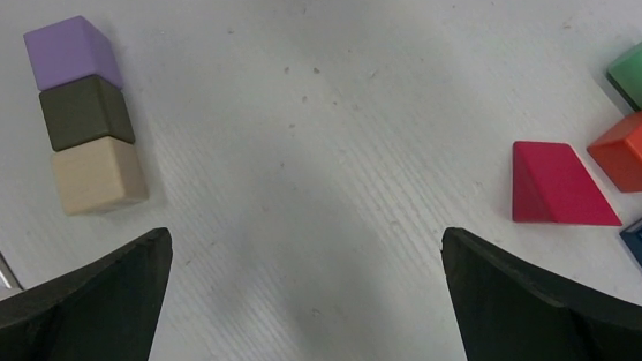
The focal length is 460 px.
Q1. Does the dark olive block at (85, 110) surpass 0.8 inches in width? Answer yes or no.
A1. yes

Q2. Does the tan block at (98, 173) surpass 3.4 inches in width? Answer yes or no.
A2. no

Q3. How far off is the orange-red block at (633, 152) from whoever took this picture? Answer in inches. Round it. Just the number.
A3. 8

